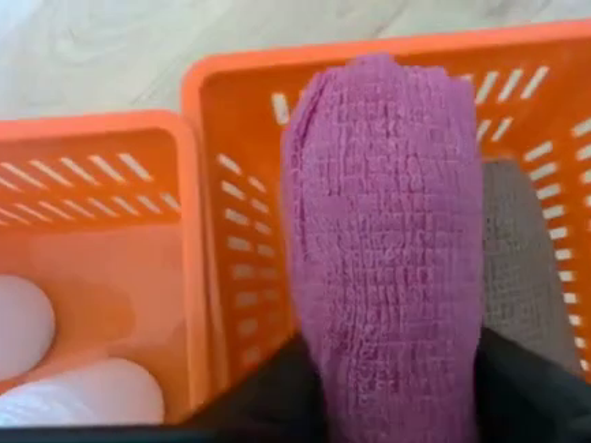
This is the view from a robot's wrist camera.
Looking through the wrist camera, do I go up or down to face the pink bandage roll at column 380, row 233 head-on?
Up.
